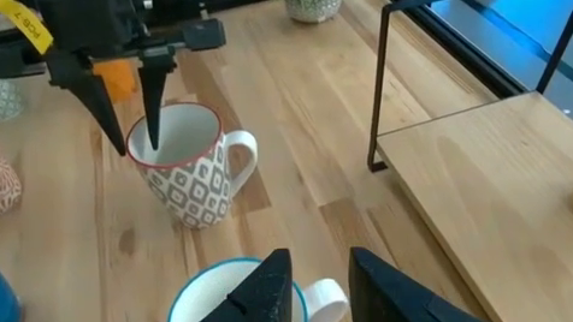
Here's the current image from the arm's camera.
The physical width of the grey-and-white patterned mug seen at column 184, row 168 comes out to 0.113 m.
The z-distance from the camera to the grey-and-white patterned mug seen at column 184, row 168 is 0.319 m.
